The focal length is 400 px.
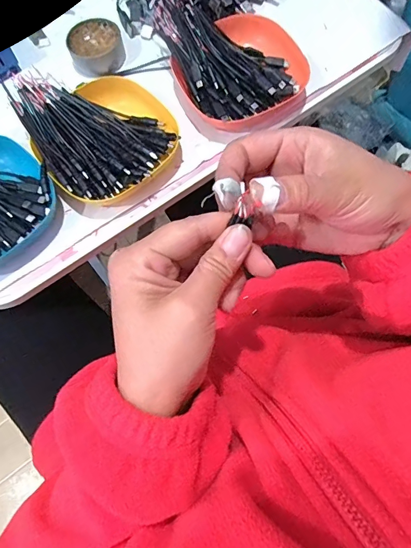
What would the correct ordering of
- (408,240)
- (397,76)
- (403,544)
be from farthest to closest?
1. (397,76)
2. (408,240)
3. (403,544)

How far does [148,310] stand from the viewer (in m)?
0.205

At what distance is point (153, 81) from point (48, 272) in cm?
25.7

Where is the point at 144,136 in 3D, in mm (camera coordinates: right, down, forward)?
(-65, -146, 424)

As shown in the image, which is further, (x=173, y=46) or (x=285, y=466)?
(x=173, y=46)

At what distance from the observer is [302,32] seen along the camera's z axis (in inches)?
19.63

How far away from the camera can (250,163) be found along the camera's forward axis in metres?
0.243

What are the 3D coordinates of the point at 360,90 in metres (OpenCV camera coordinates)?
(0.317, -0.376, 0.819)

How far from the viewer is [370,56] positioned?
47.0 cm

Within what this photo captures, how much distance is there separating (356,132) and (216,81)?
49.5 centimetres

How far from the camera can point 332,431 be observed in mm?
223

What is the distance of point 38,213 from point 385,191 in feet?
1.050

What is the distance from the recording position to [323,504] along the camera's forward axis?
19.7 cm

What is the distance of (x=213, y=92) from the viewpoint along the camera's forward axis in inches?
16.69

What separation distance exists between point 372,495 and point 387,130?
0.776 meters

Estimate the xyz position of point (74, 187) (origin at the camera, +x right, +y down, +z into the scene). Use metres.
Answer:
(-0.129, -0.085, 0.396)

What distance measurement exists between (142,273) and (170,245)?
0.022m

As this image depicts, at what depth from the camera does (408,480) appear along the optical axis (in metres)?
0.193

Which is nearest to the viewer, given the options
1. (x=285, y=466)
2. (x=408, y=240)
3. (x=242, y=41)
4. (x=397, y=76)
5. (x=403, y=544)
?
(x=403, y=544)

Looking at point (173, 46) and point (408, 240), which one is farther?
point (173, 46)

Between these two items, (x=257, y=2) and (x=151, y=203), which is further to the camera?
(x=257, y=2)

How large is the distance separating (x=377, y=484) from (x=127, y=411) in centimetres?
12.9

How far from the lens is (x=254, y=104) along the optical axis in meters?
0.430
